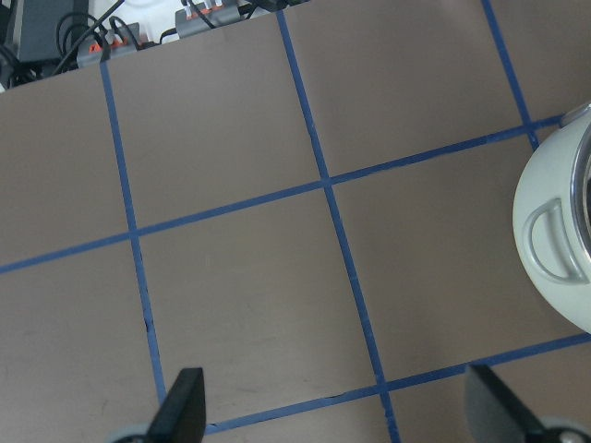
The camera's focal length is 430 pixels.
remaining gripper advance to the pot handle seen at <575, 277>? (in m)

about 0.190 metres

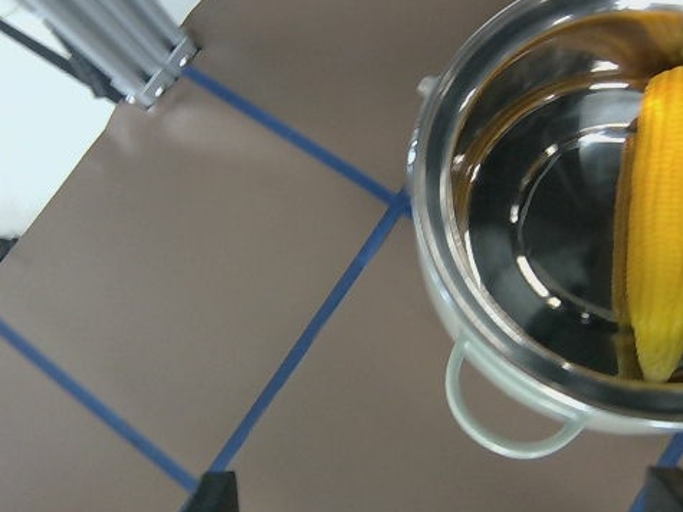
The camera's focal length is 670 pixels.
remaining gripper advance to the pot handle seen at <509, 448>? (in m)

about 0.150 metres

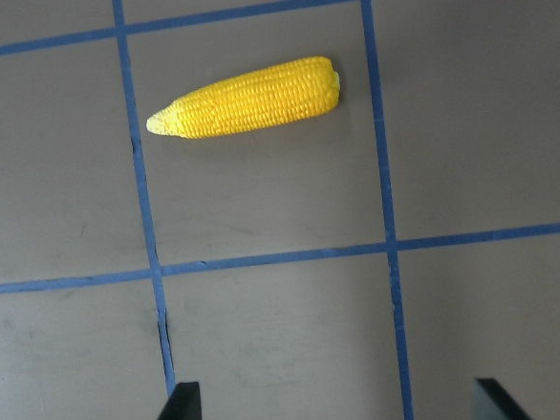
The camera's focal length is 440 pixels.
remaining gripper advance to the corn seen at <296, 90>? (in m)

about 0.236 metres

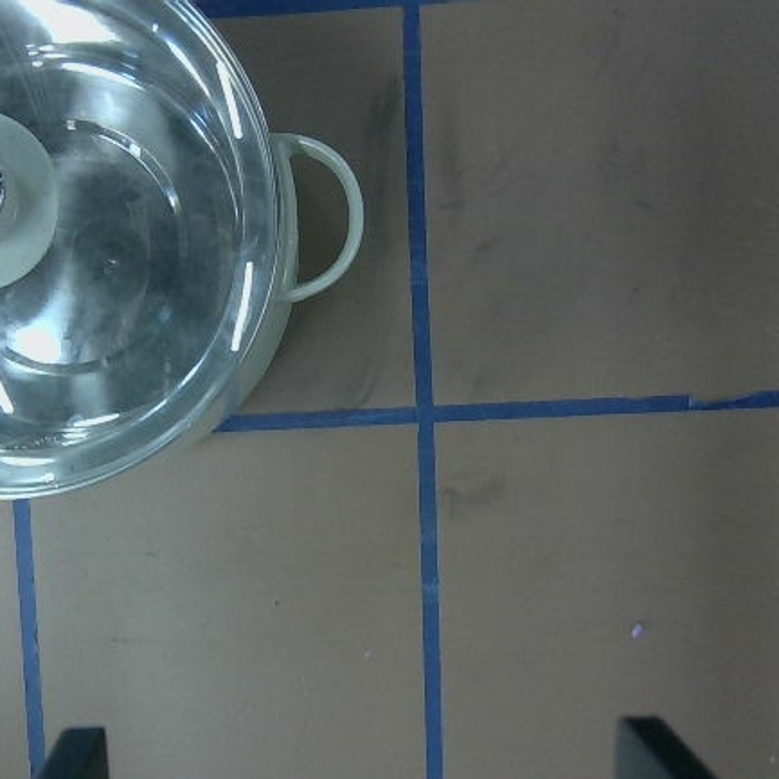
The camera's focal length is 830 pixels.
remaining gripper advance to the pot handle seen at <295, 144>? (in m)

about 0.214 metres

